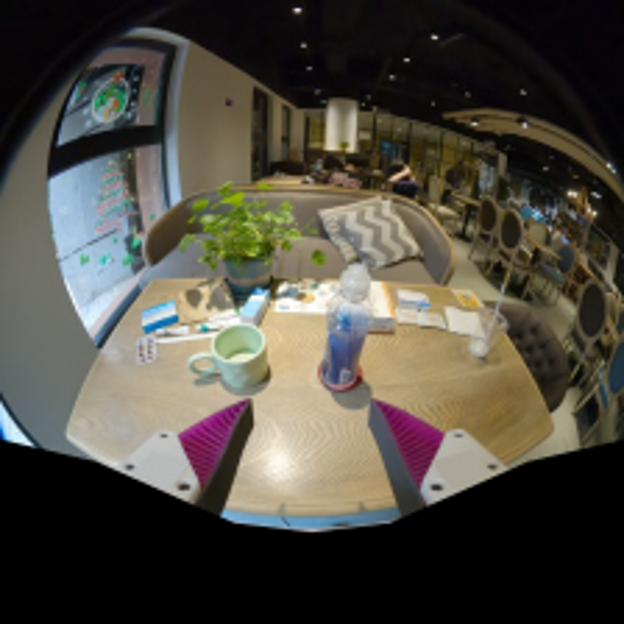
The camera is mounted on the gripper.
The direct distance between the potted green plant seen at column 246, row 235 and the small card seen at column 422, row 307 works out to 51.4cm.
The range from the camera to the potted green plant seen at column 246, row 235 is 54.6cm.
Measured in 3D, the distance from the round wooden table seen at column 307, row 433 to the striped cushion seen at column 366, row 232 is 118.7cm.
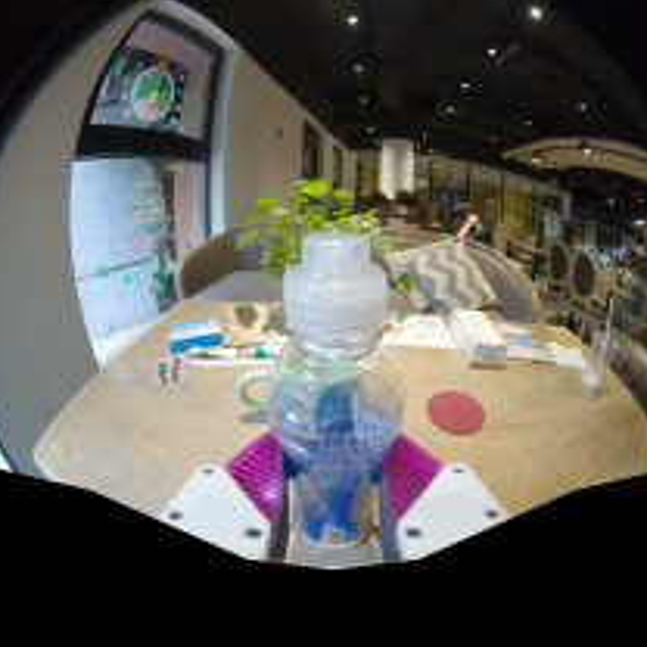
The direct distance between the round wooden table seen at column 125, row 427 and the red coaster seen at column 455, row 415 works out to 45.8cm.
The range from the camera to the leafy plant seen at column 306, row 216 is 51.3cm.
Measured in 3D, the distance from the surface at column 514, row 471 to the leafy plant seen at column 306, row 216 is 55.4cm.
